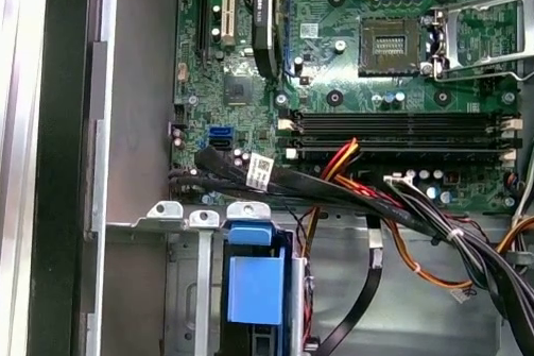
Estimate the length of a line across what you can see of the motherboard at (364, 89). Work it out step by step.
True size ≈ 24.4 cm
Edge pixels: (174, 89), (518, 89)
Apparent size = 518 - 174 = 344 px
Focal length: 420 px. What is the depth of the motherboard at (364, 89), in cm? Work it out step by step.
Depth = focal length × true size / apparent size = 420 × 24.4 / 344 = 29.8 cm
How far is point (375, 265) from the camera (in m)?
0.251
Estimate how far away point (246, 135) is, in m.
0.311
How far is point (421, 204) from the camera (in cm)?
24.0
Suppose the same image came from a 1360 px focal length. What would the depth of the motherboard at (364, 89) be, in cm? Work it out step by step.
Depth = focal length × true size / apparent size = 1360 × 24.4 / 344 = 96.5 cm
